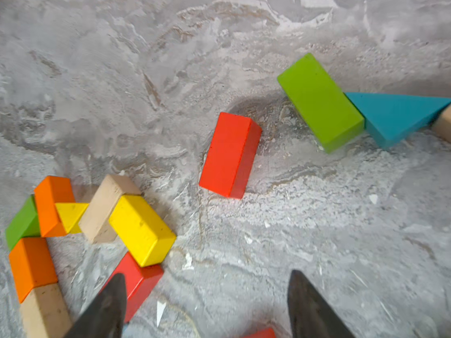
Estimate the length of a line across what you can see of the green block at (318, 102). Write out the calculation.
Real size ≈ 3.0 cm
Edges: (301, 115), (339, 89)
Apparent size = √((339 − 301)² + (115 − 89)²) = 46 px
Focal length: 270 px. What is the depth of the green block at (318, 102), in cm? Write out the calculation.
Distance from the camera = focal length × real size ÷ apparent size = 270 × 3.0 ÷ 46 = 17.6 cm
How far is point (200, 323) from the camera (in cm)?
22.2
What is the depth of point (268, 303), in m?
0.201
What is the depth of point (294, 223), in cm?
20.5
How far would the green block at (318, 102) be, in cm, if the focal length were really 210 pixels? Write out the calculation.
Distance from the camera = focal length × real size ÷ apparent size = 210 × 3.0 ÷ 46 = 13.7 cm
